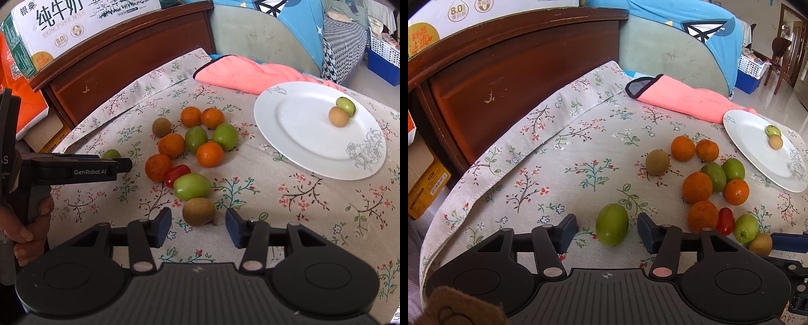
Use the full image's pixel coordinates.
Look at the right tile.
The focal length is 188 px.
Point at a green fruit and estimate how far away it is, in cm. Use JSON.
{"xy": [612, 224], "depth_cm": 14.3}
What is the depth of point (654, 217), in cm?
17.2
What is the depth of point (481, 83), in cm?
16.5
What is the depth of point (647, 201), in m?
0.184
